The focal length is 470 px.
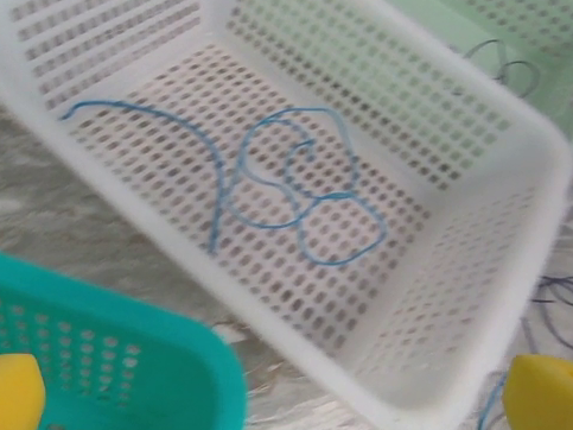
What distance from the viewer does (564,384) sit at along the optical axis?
0.259ft

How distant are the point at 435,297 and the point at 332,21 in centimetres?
22.6

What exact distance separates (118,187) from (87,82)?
17.6 cm

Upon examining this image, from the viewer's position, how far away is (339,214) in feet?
1.22

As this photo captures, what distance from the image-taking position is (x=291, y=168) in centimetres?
38.1

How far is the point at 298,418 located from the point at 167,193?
0.585ft

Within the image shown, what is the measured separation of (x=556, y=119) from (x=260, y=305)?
374 mm

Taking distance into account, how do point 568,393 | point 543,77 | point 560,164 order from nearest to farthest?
point 568,393
point 560,164
point 543,77

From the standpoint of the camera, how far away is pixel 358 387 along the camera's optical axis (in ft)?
0.68

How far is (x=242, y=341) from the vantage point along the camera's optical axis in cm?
30.7

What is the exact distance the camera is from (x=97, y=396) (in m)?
0.25

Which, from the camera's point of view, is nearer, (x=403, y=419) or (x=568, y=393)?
(x=568, y=393)

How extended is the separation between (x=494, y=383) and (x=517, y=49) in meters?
0.41

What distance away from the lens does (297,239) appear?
0.35m

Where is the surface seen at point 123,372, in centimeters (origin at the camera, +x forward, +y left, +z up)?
(22.1, 7.8, -7.5)

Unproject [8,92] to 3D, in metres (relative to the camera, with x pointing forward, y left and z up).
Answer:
(0.227, 0.141, 0.062)

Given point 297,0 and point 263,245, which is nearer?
point 263,245

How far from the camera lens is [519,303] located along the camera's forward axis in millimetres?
255

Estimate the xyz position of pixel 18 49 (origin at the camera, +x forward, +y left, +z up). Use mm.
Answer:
(282, 169, 104)

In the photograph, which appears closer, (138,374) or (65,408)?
(138,374)

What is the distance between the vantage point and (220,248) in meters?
0.33

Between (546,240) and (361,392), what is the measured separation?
0.16 meters

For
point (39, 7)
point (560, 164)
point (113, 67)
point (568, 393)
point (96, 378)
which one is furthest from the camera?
point (113, 67)
